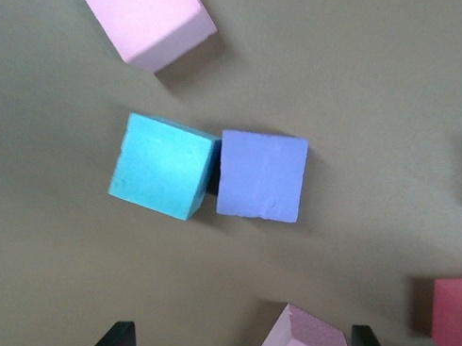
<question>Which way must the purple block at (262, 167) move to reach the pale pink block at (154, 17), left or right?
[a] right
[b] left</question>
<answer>[b]</answer>
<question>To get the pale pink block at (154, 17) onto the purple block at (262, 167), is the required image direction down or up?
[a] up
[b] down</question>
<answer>[b]</answer>
